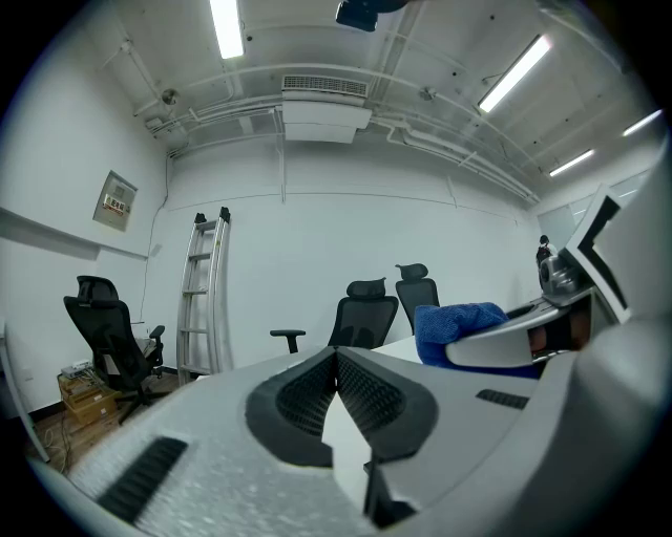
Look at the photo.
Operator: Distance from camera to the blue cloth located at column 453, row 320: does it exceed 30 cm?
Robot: No
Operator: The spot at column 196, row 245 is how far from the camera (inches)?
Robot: Approximately 57.7 in.
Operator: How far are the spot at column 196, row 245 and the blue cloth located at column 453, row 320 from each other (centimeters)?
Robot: 219.8 cm
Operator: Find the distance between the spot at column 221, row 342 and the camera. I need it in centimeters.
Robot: The spot at column 221, row 342 sits about 142.9 cm away.
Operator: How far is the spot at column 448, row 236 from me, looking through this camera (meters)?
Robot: Maybe 2.075 m.
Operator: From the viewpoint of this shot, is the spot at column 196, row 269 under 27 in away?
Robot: No
